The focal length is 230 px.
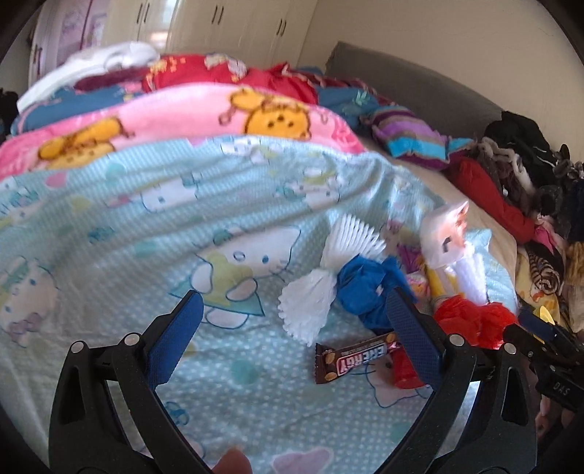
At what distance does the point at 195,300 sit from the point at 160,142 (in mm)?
285

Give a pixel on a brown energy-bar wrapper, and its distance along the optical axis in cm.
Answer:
(350, 359), 13.9 cm

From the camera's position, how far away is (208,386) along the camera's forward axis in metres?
0.113

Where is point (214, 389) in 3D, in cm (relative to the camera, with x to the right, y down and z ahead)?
(-4.9, 10.2, 11.2)

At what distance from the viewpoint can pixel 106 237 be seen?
15.9 centimetres

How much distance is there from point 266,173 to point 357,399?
30.5 centimetres

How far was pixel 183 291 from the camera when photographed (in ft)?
0.499

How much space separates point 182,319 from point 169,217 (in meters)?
0.148

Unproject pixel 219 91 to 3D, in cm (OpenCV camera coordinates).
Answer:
(-13.6, -26.7, 35.0)

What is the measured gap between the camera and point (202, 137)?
330 mm

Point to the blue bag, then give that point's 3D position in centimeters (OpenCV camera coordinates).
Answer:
(365, 288), at (5.9, 4.5, 17.0)

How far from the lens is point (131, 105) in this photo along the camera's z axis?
30.3 cm

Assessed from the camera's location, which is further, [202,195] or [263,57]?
[263,57]

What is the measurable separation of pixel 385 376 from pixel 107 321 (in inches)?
8.50

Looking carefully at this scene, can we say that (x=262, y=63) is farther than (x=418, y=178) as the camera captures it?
Yes

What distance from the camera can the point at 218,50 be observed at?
67.78 inches

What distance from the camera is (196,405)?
0.099m

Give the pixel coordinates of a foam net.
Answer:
[310,292]

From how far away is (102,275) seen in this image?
0.440 feet

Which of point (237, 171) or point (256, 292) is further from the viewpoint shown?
point (237, 171)
